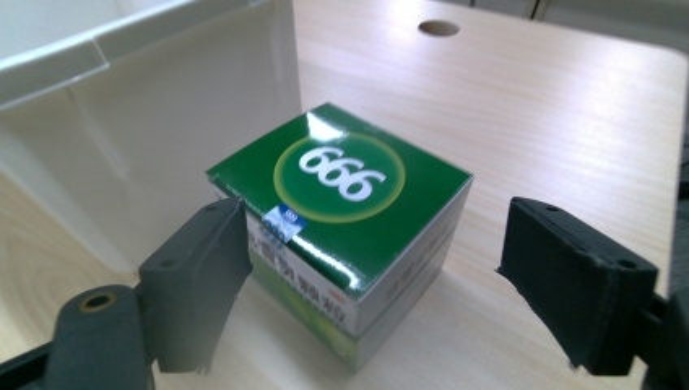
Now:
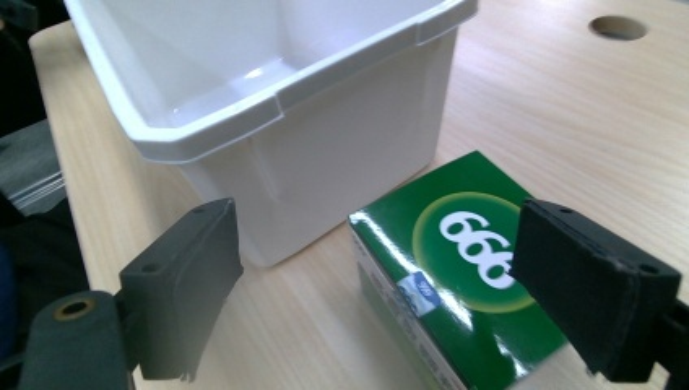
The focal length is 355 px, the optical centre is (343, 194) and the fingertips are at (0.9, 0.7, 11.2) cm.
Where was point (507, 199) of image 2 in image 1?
[362, 132]
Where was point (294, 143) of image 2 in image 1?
[134, 107]
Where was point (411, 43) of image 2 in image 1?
[245, 3]
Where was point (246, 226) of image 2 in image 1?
[91, 215]
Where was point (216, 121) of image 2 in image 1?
[15, 63]
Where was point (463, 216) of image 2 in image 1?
[321, 151]
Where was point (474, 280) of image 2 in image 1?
[336, 199]
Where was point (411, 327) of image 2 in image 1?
[286, 261]
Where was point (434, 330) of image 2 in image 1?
[303, 247]
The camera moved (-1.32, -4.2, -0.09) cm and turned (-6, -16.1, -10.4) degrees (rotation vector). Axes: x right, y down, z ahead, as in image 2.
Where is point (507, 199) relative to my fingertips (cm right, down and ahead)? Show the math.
Same point in image 1: (362, 132)
Lens distortion: small
Corrected for the turn = (362, 132) rotated by (6, 16.1, 10.4) degrees = (484, 102)
Disparity in y = 102 - 199 = -97 px
Pixels from centre = 102 - 194 = -92 px
Depth = (focal length * move down - pixels from centre * move ahead) / disparity = (355 * (-4.2) - (-92) * (-0.09)) / (-97) = (-1491 - 8.28) / (-97) = -1499.28 / (-97) = 15.5 cm
Right of the camera = (x - centre x) * depth / focal length = (507 - 343) * 15.5 / 355 = 7.2 cm
Down from the camera = (y - centre y) * depth / focal length = (199 - 194) * 15.5 / 355 = 0.2 cm
From the fingertips = (right, down, depth) - fingertips = (7.2, 0.2, 15.5) - (0.9, 0.7, 11.2) = (6.3, -0.5, 4.3) cm
If I closed now, would that point be between the fingertips? no
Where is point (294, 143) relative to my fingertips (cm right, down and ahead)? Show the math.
Same point in image 1: (134, 107)
Lens distortion: small
Corrected for the turn = (134, 107) rotated by (6, 16.1, 10.4) degrees = (267, 53)
Disparity in y = 53 - 143 = -90 px
Pixels from centre = 53 - 194 = -141 px
Depth = (focal length * move down - pixels from centre * move ahead) / disparity = (355 * (-4.2) - (-141) * (-0.09)) / (-90) = (-1491 - 12.69) / (-90) = -1503.69 / (-90) = 16.7 cm
Right of the camera = (x - centre x) * depth / focal length = (294 - 343) * 16.7 / 355 = -2.3 cm
Down from the camera = (y - centre y) * depth / focal length = (143 - 194) * 16.7 / 355 = -2.4 cm
From the fingertips = (right, down, depth) - fingertips = (-2.3, -2.4, 16.7) - (0.9, 0.7, 11.2) = (-3.2, -3.1, 5.5) cm
If I closed now, would that point be between the fingertips? no
